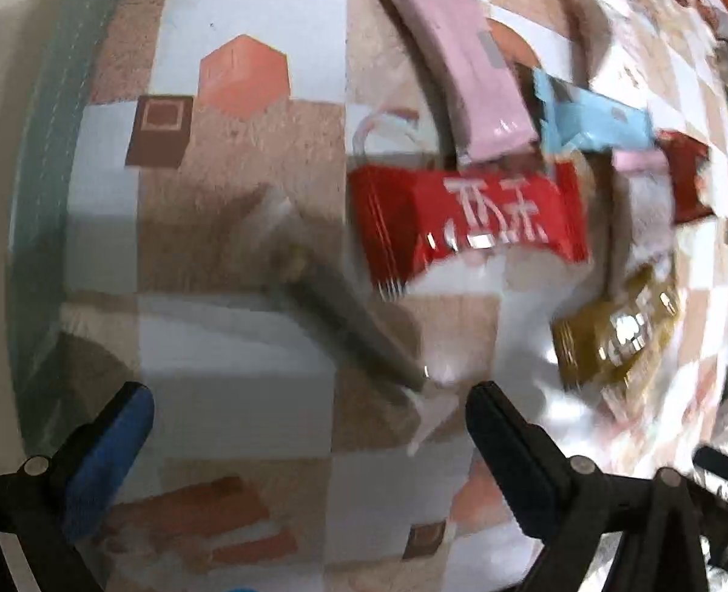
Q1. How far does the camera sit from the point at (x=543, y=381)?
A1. I'd say 0.152 meters.

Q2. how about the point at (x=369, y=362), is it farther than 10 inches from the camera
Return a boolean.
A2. false

